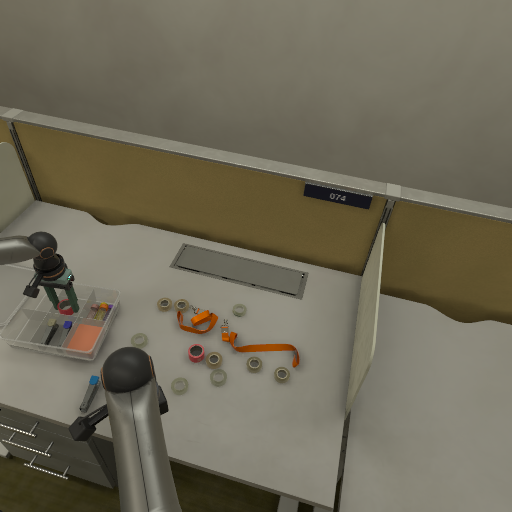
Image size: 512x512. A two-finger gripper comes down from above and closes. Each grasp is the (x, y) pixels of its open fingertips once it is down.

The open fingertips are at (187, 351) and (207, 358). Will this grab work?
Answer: Yes

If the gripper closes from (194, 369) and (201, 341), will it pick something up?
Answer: Yes

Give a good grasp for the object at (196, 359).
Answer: [[184, 356], [208, 353]]

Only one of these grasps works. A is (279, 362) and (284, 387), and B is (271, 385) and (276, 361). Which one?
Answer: A

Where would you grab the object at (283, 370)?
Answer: [[271, 372], [293, 377]]

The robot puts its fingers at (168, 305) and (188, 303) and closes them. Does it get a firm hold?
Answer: No

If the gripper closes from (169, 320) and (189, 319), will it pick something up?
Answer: Yes

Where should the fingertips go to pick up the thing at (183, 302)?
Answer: [[168, 318], [190, 312]]

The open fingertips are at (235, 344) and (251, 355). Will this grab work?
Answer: No

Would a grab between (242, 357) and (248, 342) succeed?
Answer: Yes

